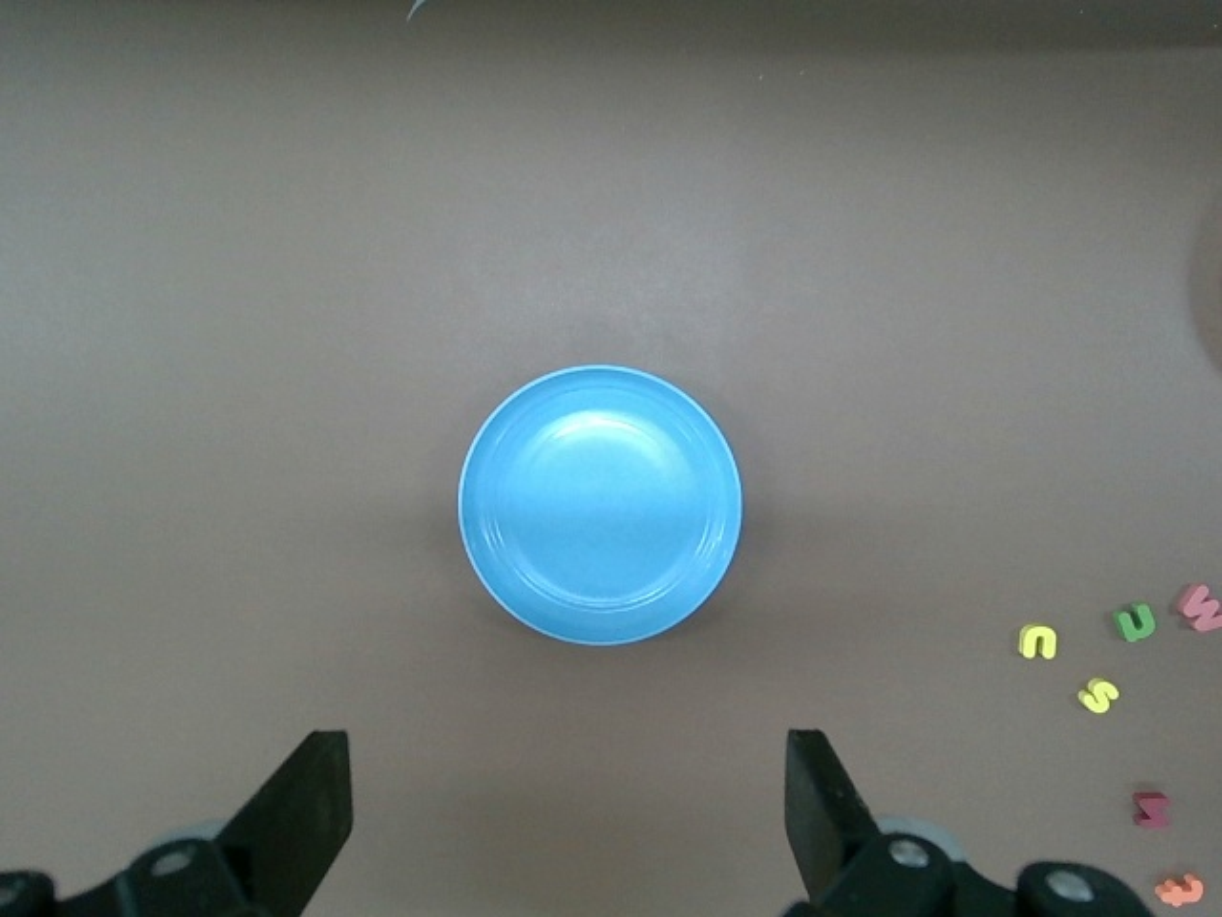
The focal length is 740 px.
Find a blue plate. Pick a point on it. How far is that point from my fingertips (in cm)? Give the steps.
Where the fingertips would meet: pixel (570, 746), depth ≈ 16.4 cm
Blue plate: pixel (598, 503), depth ≈ 53.3 cm
Ahead = object depth - fingertip depth = 53.3 - 16.4 = 36.9 cm
Right of the fingertips ≈ -0.3 cm
Down from the fingertips ≈ -3.6 cm
Distance = √(ahead² + right² + down²) = √(36.9² + (-0.3)² + (-3.6)²) = 37.1 cm
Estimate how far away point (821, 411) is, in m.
0.531
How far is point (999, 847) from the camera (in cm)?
56.2
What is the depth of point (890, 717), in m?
0.553
